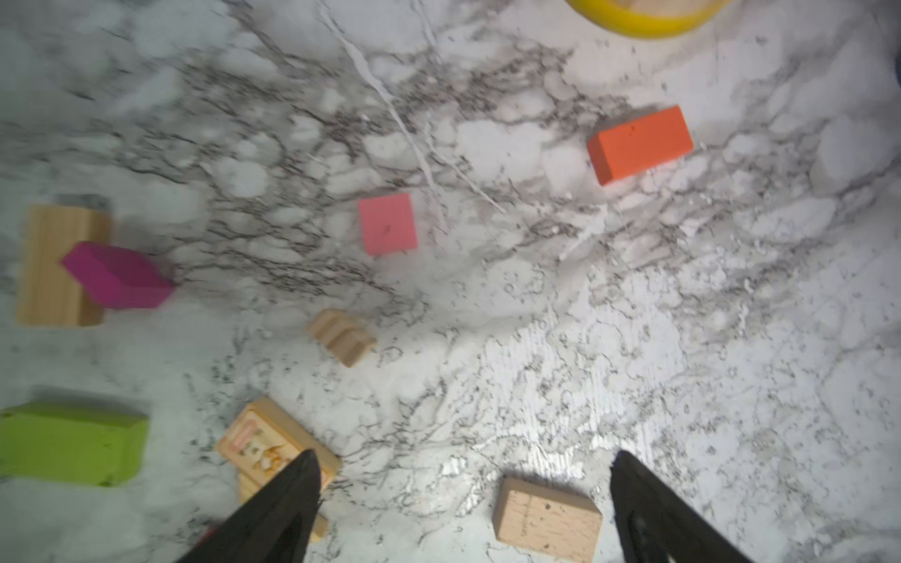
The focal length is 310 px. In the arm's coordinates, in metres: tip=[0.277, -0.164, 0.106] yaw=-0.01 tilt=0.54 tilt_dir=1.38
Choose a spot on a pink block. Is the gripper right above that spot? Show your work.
Pink block: pixel (386, 214)
Going straight down, the gripper lands at: (442, 388)
Offset right in the picture ≈ -0.033 m
Offset up in the picture ≈ 0.098 m
Picture right, in the arm's axes = (cos(yaw), sin(yaw)) = (cos(-0.01), sin(-0.01)) = (1.000, -0.010)
Picture up, in the arm's axes = (-sin(yaw), cos(yaw)) = (0.010, 1.000)
Move = offset right × picture right + offset up × picture up = -0.033 × (1.000, -0.010) + 0.098 × (0.010, 1.000) = (-0.032, 0.098) m
Target = tip + move = (0.277, -0.164) + (-0.032, 0.098) = (0.245, -0.066) m
Distance to move = √((-0.032)² + 0.098²) = 0.103 m
Lined up (within 0.02 m)? 0.103 ≥ 0.02, so no
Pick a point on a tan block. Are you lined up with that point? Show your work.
Tan block: pixel (545, 521)
Going straight down, the gripper lands at: (442, 388)
Offset right in the picture ≈ 0.060 m
Offset up in the picture ≈ -0.069 m
Picture right, in the arm's axes = (cos(yaw), sin(yaw)) = (cos(-0.01), sin(-0.01)) = (1.000, -0.010)
Picture up, in the arm's axes = (-sin(yaw), cos(yaw)) = (0.010, 1.000)
Move = offset right × picture right + offset up × picture up = 0.060 × (1.000, -0.010) + (-0.069) × (0.010, 1.000) = (0.059, -0.070) m
Target = tip + move = (0.277, -0.164) + (0.059, -0.070) = (0.336, -0.234) m
Distance to move = √(0.059² + (-0.070)²) = 0.092 m
Lined up (within 0.02 m)? 0.092 ≥ 0.02, so no
